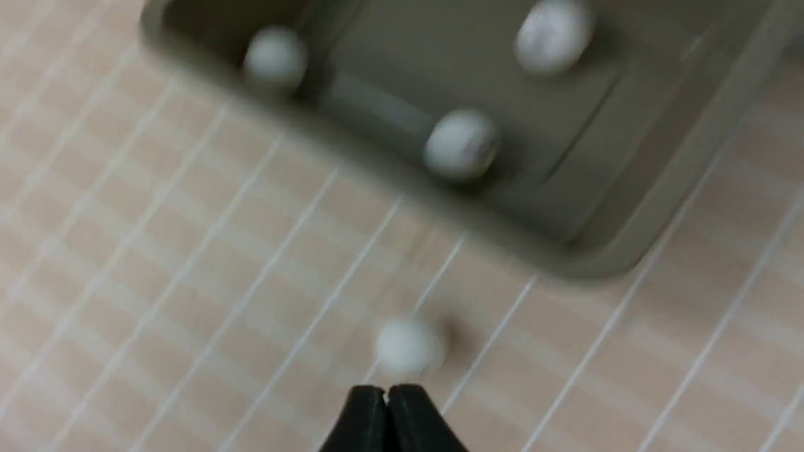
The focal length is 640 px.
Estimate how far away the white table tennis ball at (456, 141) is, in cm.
39.2
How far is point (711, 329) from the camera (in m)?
0.35
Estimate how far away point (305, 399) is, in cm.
39.4
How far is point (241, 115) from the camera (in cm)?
45.3
